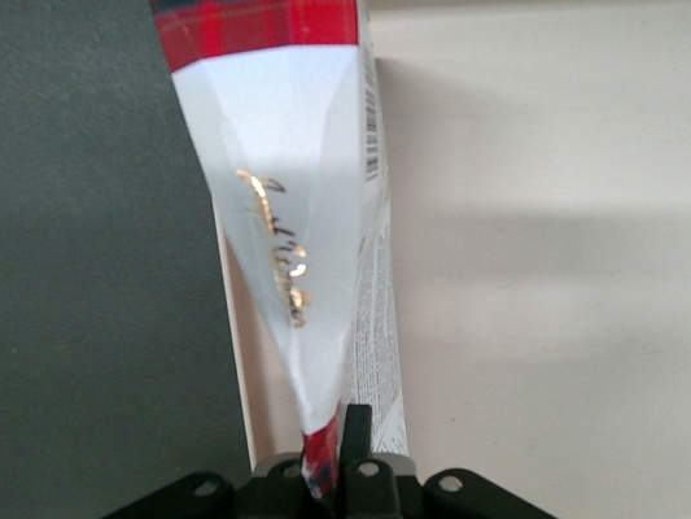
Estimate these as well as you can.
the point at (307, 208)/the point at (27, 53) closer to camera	the point at (307, 208)
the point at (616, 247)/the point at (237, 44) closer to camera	the point at (237, 44)
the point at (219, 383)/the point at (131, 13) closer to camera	the point at (131, 13)
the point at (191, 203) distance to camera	9 inches
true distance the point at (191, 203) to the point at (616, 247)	7 inches
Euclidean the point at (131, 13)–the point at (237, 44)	5 inches
